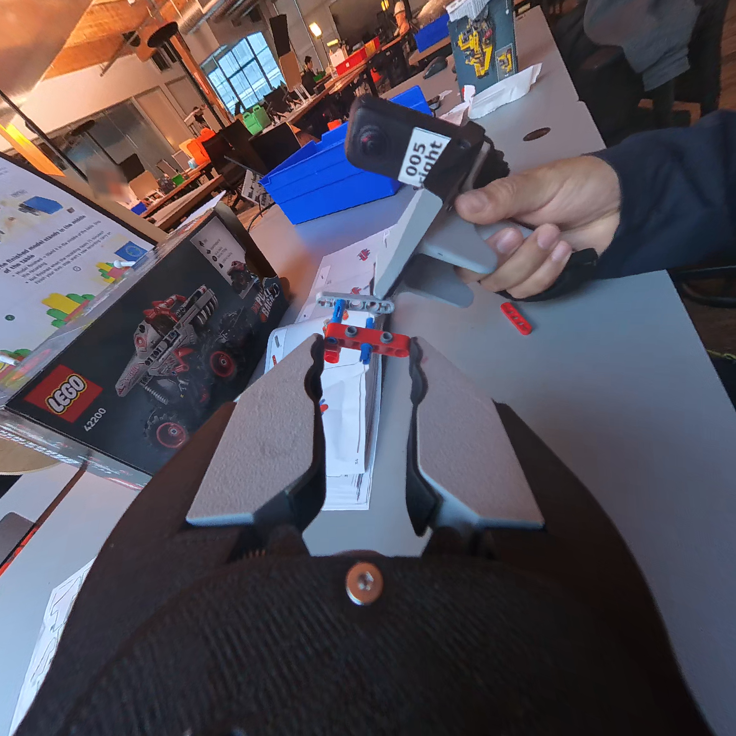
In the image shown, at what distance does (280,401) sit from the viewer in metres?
0.093

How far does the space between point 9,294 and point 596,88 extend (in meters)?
1.198

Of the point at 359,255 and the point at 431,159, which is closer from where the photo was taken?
the point at 431,159

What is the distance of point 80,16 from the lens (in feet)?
11.139

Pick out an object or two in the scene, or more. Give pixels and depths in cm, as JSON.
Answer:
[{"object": "black set box", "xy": [139, 350], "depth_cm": 25.5}, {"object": "loose red beam", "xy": [516, 317], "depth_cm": 24.1}, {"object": "blue bin", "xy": [330, 179], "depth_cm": 55.3}, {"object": "grey table", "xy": [597, 398], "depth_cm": 17.9}, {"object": "thin grey beam", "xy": [355, 304], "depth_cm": 15.3}, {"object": "open instruction booklet", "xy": [350, 430], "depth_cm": 23.3}]

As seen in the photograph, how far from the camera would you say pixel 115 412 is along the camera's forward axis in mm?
234

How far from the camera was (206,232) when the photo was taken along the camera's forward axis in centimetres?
33.1

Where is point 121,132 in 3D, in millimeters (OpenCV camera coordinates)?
(-3924, -3741, 4912)

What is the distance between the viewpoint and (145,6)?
4780 millimetres

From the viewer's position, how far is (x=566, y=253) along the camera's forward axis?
19.1 centimetres

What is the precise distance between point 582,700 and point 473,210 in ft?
0.643

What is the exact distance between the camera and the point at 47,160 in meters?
4.485

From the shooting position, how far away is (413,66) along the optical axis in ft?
7.905

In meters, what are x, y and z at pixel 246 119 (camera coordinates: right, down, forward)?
(-1.400, -2.865, 3.564)

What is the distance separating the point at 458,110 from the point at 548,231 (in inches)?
26.55

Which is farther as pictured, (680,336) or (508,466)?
(680,336)

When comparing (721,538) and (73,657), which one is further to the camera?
(721,538)

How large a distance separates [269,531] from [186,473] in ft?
0.081
